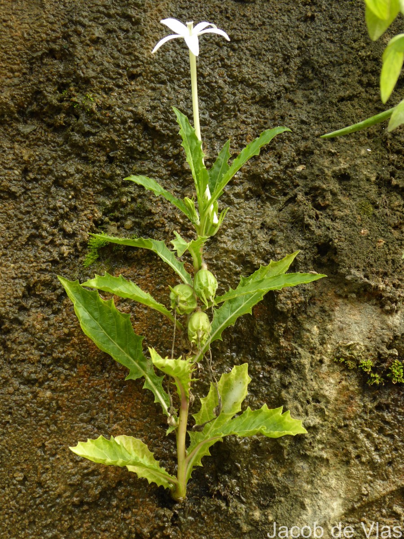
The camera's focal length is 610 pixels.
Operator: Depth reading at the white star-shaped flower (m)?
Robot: 0.350
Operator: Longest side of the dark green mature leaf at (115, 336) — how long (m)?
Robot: 0.101
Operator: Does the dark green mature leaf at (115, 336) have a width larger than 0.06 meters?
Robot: no
